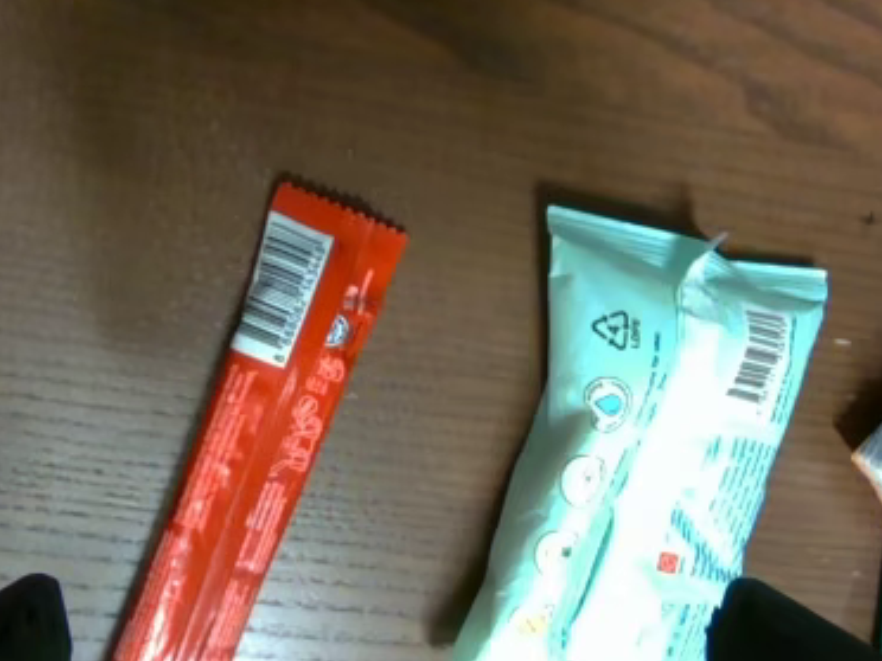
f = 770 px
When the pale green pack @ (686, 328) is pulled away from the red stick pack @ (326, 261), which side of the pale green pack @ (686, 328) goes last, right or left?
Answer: left
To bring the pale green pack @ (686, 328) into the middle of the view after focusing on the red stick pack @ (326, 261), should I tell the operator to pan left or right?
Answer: right
